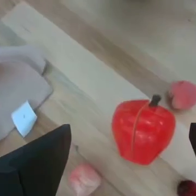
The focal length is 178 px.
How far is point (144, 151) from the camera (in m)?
0.15
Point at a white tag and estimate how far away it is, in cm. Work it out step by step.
Position in the image: (24, 118)
Edge pixels: (15, 126), (33, 112)
Apparent size = sqrt((33 - 15)**2 + (126 - 112)**2) = 23 px
Real size ~ 2.6 cm
Distance = focal length * real size / apparent size = 178 * 2.6 / 23 = 20.1 cm
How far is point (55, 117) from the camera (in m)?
0.21
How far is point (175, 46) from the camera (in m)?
0.22
